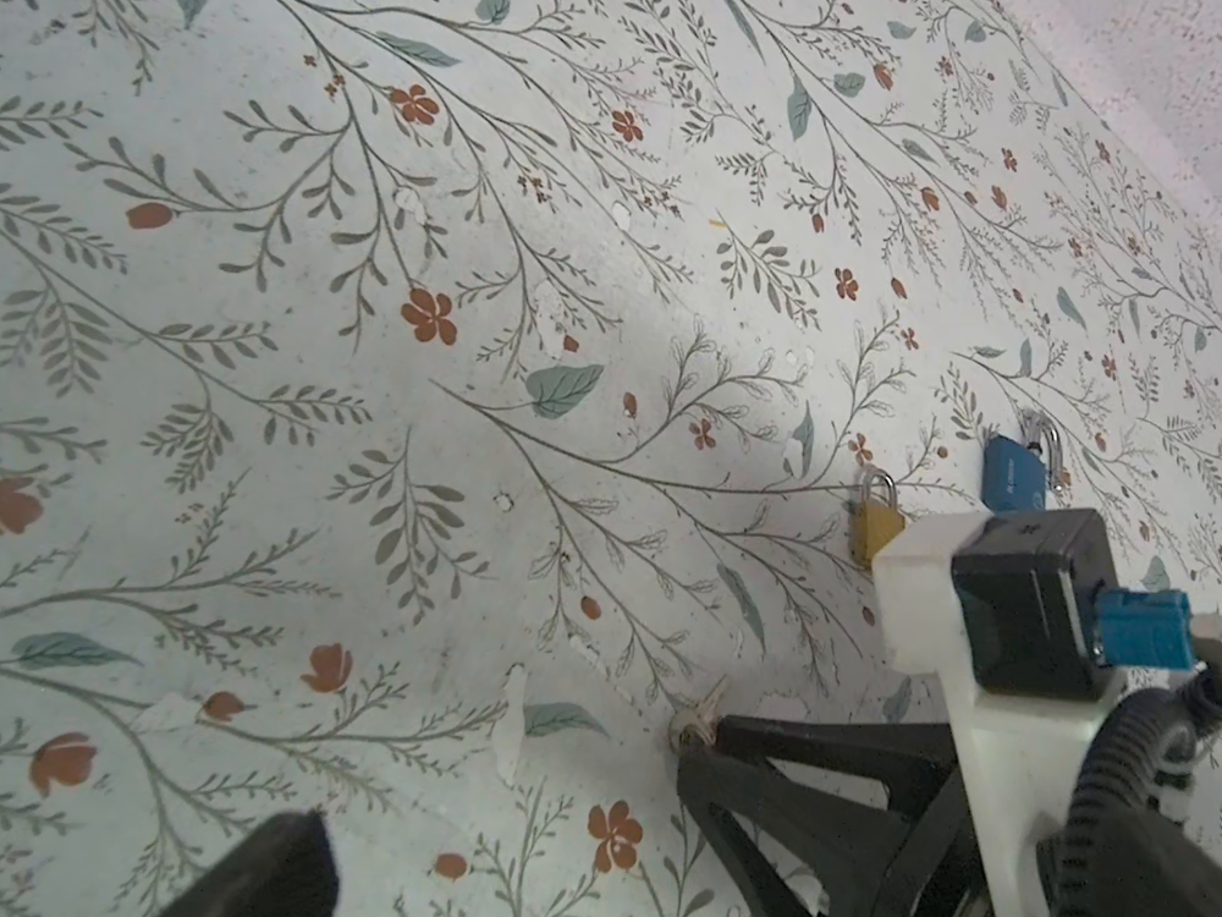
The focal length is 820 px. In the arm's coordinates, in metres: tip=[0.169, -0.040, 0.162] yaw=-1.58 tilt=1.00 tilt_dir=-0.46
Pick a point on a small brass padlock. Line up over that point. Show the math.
Small brass padlock: pixel (876, 514)
Spot straight below the gripper: (360, 806)
Error right in the image ≈ 0.192 m
Error up in the image ≈ 0.100 m
Image right, in the arm's axes = (cos(yaw), sin(yaw)) = (cos(-1.58), sin(-1.58)) = (-0.009, -1.000)
Image up, in the arm's axes = (-sin(yaw), cos(yaw)) = (1.000, -0.009)
Move = error right · image right + error up · image up = 0.192 · (-0.009, -1.000) + 0.100 · (1.000, -0.009) = (0.098, -0.193) m
Goal = tip + move = (0.169, -0.040) + (0.098, -0.193) = (0.267, -0.233) m
Length of the move = √(0.098² + (-0.193)²) = 0.216 m
Lined up before moving (within 0.02 m)? 0.216 ≥ 0.02, so no
